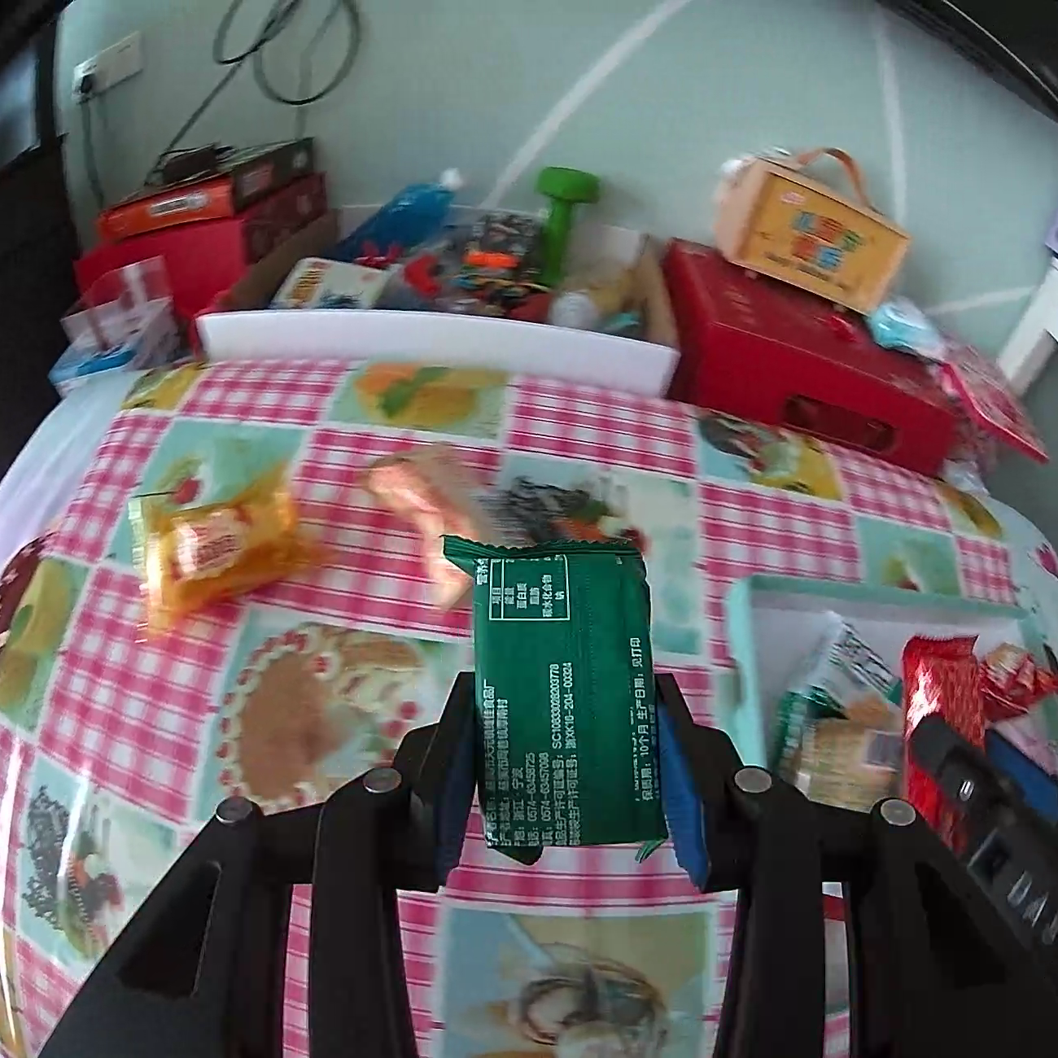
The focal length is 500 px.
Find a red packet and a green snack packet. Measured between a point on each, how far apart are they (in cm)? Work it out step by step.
Red packet: pixel (968, 376), depth ≈ 42.7 cm
Green snack packet: pixel (561, 615), depth ≈ 11.0 cm
Gap across the image ≈ 54.8 cm
Depth gap = 42.7 - 11.0 = 31.7 cm
Distance = √(gap across the image² + depth gap²) = √(54.8² + 31.7²) = 63.3 cm
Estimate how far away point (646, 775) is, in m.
0.094
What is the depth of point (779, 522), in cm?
30.4
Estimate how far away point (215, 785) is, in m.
0.170
